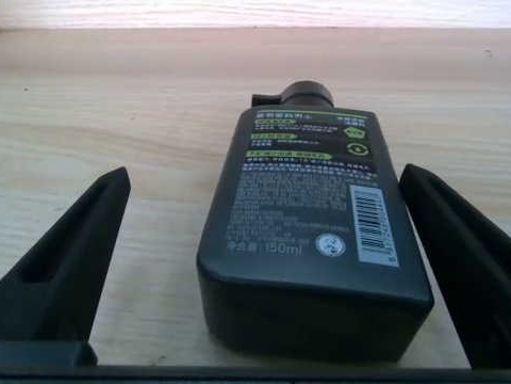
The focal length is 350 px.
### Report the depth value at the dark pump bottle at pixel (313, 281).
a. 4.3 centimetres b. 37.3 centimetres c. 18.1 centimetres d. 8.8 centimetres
d

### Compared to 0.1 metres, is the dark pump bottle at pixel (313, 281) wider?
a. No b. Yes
a

